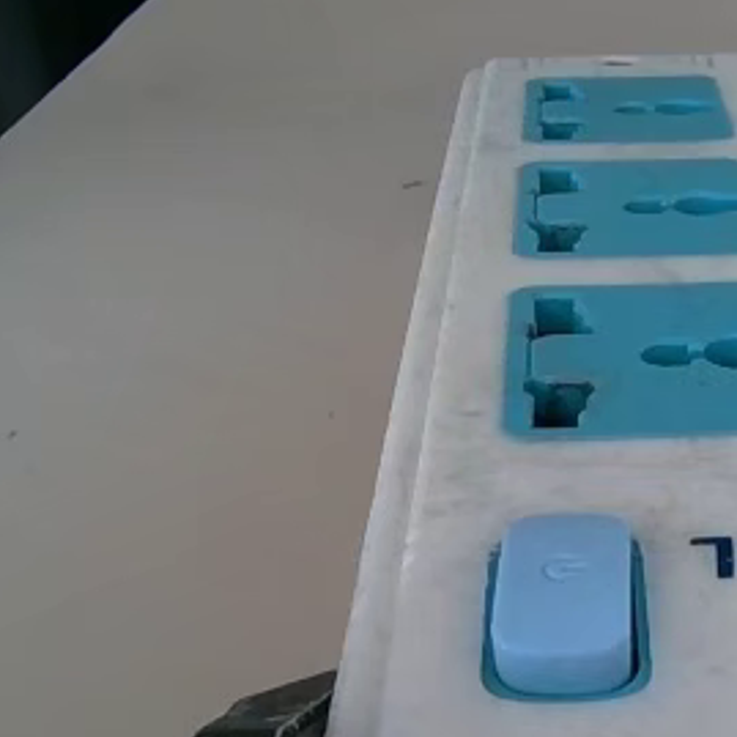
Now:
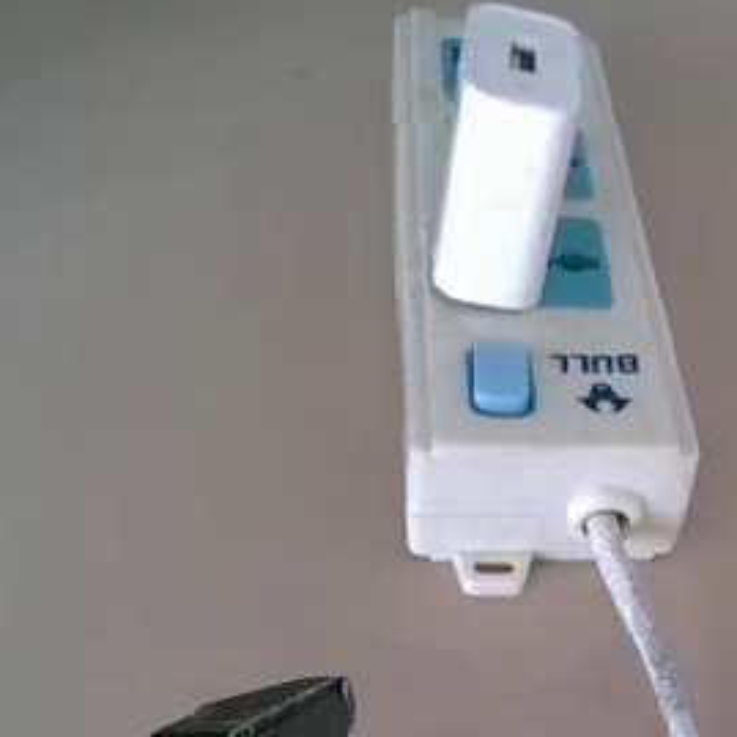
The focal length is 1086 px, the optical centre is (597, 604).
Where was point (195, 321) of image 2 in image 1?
[184, 503]
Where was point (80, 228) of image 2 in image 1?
[56, 367]
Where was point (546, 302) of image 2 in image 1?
moved
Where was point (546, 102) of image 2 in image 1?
moved
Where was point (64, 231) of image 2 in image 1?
[31, 371]
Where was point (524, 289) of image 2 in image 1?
moved
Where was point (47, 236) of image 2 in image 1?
[4, 378]
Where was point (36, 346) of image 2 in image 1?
out of view
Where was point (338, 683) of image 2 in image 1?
on the gripper
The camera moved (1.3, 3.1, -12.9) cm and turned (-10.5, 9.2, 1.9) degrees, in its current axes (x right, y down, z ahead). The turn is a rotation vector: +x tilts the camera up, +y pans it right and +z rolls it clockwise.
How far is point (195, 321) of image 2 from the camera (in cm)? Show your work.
In image 1: (184, 503)
Lens distortion: small
With the camera's turn undone = (184, 503) rotated by (10.5, -9.2, -1.9) degrees = (-58, 298)
Disparity in x = -58 - 195 = -253 px
Pixels from centre = -58 - 597 = -655 px
Depth = (focal length · move right - pixels from centre · move ahead) / disparity = (1086 · 1.3 - (-655) · (-12.9)) / (-253) = (1411.8 - 8449.5) / (-253) = -7037.7 / (-253) = 27.8 cm
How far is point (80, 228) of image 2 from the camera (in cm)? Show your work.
In image 1: (56, 367)
Lens distortion: small
With the camera's turn undone = (56, 367) rotated by (10.5, -9.2, -1.9) degrees = (-240, 133)
Disparity in x = -240 - 80 = -320 px
Pixels from centre = -240 - 597 = -837 px
Depth = (focal length · move right - pixels from centre · move ahead) / disparity = (1086 · 1.3 - (-837) · (-12.9)) / (-320) = (1411.8 - 10797.3) / (-320) = -9385.5 / (-320) = 29.3 cm
